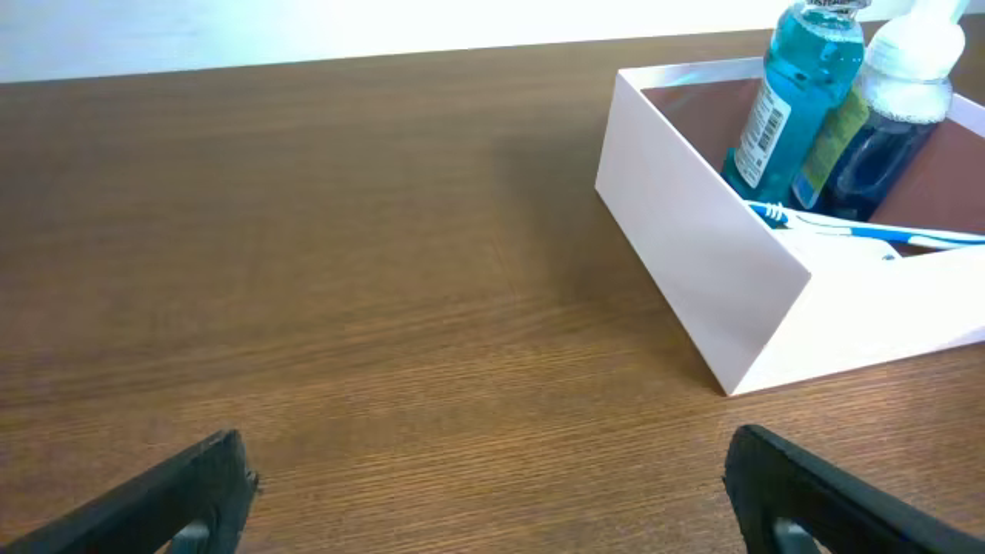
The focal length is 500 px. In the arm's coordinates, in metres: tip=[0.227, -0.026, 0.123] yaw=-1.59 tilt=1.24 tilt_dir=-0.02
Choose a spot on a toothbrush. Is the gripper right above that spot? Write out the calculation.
Toothbrush: pixel (798, 220)
Spot straight below the gripper: below the image
Gap right in the image ≈ 0.189 m
Gap up in the image ≈ 0.202 m
Image right, in the arm's axes = (cos(yaw), sin(yaw)) = (cos(-1.59), sin(-1.59)) = (-0.019, -1.000)
Image up, in the arm's axes = (-sin(yaw), cos(yaw)) = (1.000, -0.019)
Move = gap right × image right + gap up × image up = 0.189 × (-0.019, -1.000) + 0.202 × (1.000, -0.019) = (0.198, -0.193) m
Target = tip + move = (0.227, -0.026) + (0.198, -0.193) = (0.425, -0.219) m
Length of the move = √(0.198² + (-0.193)²) = 0.277 m
Lined up (within 0.02 m)? 0.277 ≥ 0.02, so no
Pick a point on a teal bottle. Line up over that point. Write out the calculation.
Teal bottle: pixel (816, 54)
Spot straight below the gripper: below the image
Gap right in the image ≈ 0.172 m
Gap up in the image ≈ 0.230 m
Image right, in the arm's axes = (cos(yaw), sin(yaw)) = (cos(-1.59), sin(-1.59)) = (-0.019, -1.000)
Image up, in the arm's axes = (-sin(yaw), cos(yaw)) = (1.000, -0.019)
Move = gap right × image right + gap up × image up = 0.172 × (-0.019, -1.000) + 0.230 × (1.000, -0.019) = (0.227, -0.176) m
Target = tip + move = (0.227, -0.026) + (0.227, -0.176) = (0.454, -0.202) m
Length of the move = √(0.227² + (-0.176)²) = 0.287 m
Already lined up (within 0.02 m)? 0.287 ≥ 0.02, so no
